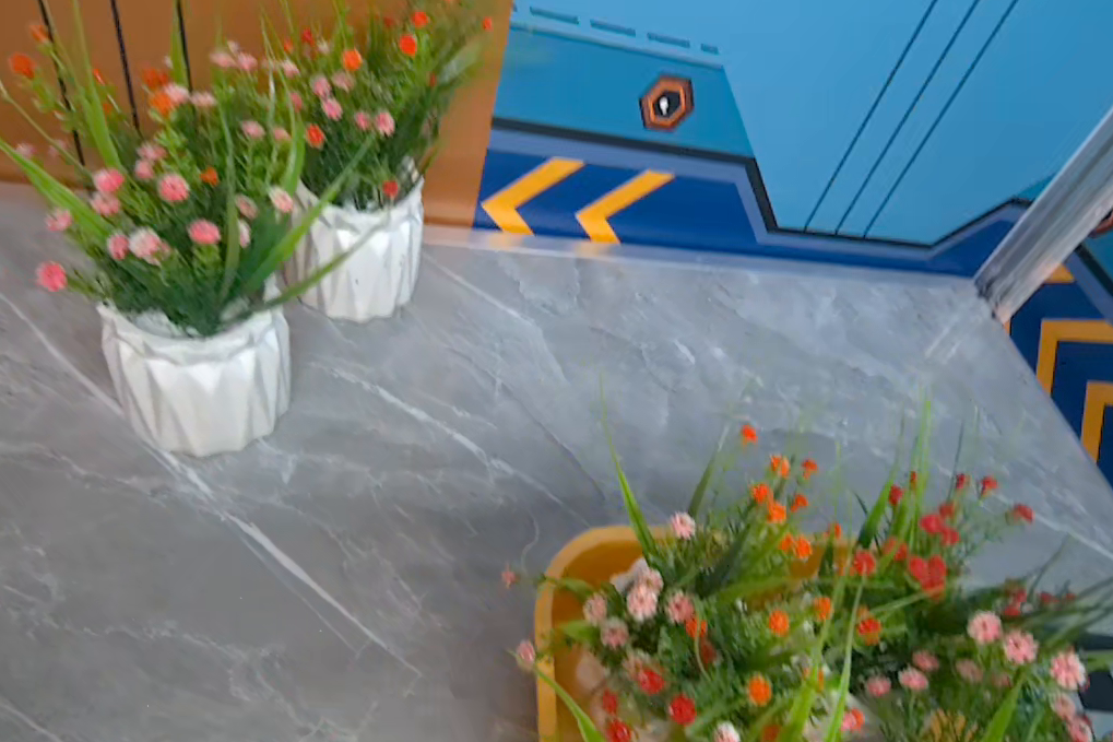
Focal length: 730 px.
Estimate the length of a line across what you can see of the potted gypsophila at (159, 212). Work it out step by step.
Real span ≈ 13.7 cm
Edge pixels: (44, 286), (303, 121)
Apparent span = √((303 - 44)² + (286 - 121)²) = 307 px
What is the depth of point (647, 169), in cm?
62.8
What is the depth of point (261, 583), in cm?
38.3
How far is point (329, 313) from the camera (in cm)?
49.6
